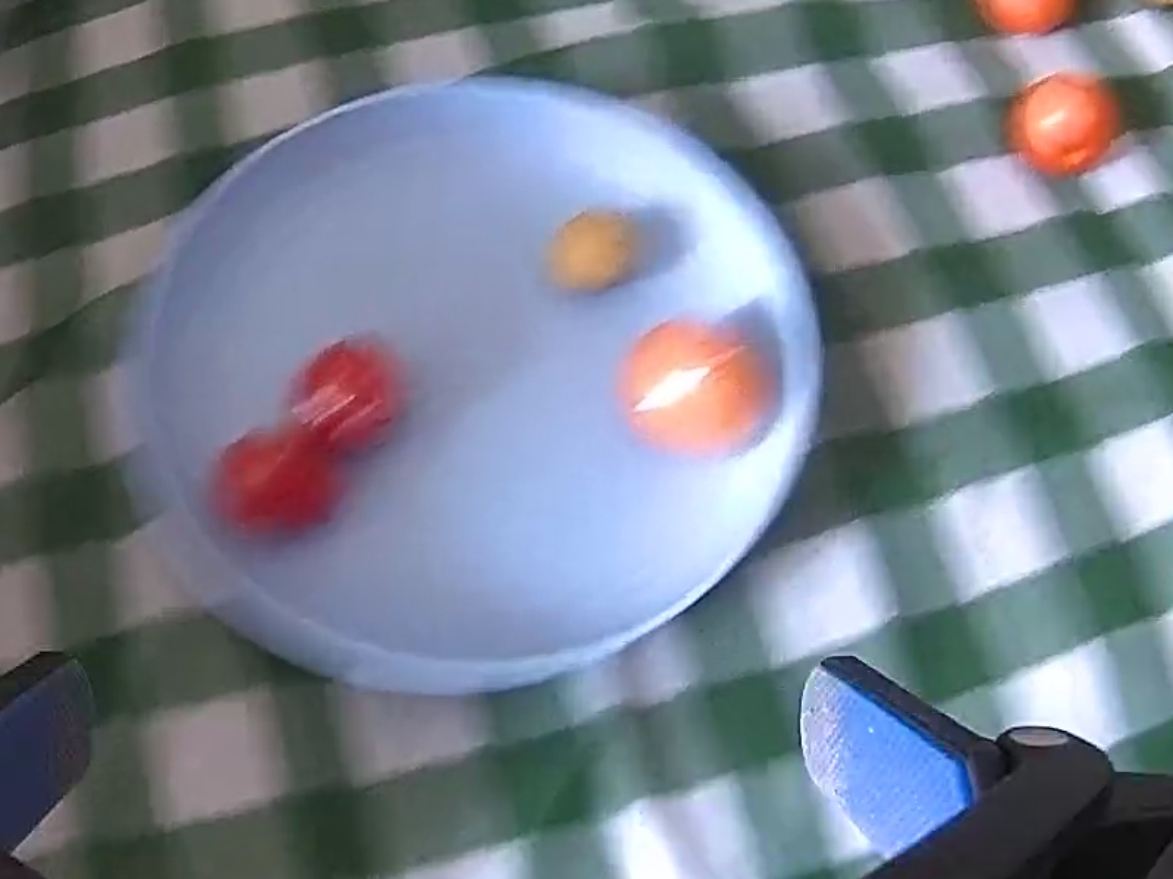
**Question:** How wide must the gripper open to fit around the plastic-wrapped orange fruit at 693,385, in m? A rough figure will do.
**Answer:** 0.04 metres

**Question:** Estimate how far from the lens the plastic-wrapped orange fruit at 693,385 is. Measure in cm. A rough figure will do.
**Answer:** 29 centimetres

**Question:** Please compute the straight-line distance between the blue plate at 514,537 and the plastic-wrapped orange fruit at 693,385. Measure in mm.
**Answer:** 64 millimetres

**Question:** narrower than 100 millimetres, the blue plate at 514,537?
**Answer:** no

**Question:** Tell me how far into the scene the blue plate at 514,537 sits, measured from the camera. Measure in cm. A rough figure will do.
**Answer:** 30 centimetres

